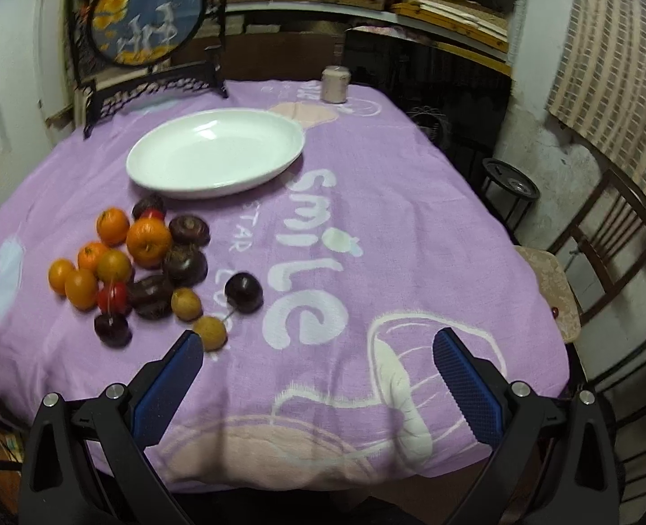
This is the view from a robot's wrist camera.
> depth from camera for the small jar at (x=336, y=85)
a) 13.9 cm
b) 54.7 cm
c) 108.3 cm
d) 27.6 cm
b
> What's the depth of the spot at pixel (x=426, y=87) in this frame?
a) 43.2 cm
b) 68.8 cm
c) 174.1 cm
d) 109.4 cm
d
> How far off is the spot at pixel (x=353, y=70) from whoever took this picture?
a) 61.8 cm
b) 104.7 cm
b
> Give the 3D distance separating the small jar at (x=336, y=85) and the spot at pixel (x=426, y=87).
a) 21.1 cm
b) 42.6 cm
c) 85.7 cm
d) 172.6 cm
c
